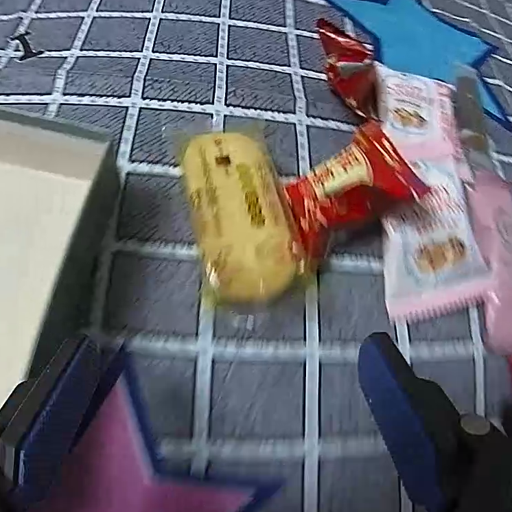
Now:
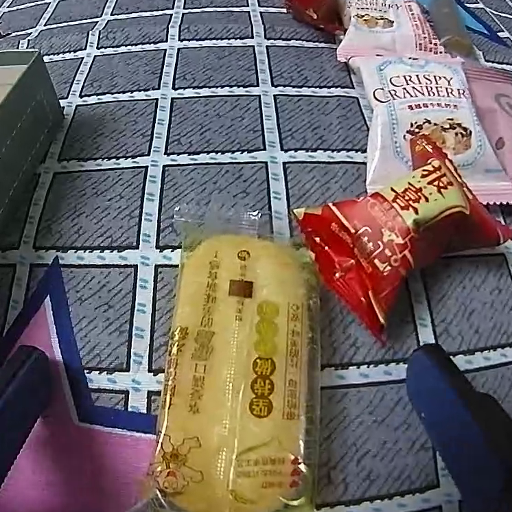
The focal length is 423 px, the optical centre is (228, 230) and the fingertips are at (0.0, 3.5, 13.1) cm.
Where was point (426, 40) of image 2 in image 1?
[450, 143]
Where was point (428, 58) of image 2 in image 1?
[448, 169]
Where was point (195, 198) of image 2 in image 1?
[245, 298]
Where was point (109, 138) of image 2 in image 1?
[165, 219]
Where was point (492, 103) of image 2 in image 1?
[490, 220]
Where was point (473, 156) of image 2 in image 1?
[466, 266]
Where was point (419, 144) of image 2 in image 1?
[425, 262]
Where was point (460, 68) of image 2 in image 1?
[469, 182]
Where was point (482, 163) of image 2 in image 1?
[472, 271]
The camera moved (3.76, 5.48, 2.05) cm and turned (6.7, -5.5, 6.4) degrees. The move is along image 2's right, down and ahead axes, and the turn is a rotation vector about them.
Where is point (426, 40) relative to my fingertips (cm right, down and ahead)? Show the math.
Match in image 1: (450, 143)
Lens distortion: too large to triangulate
Depth by eye: about 16.9 cm
Right of the camera: about 9.3 cm
Down from the camera: about -9.0 cm
Offset = (right, down, depth) - fingertips = (9.3, -9.0, 16.9) - (0.0, 3.5, 13.1) = (9.3, -12.5, 3.8) cm
Is that point where the fingertips would close? no
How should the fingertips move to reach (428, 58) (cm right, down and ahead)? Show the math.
Match in image 1: (448, 169)
Lens distortion: too large to triangulate
Depth by eye: about 16.1 cm
Right of the camera: about 8.9 cm
Down from the camera: about -7.6 cm
Offset = (right, down, depth) - fingertips = (8.9, -7.6, 16.1) - (0.0, 3.5, 13.1) = (8.9, -11.1, 3.0) cm
Is that point where the fingertips would close? no
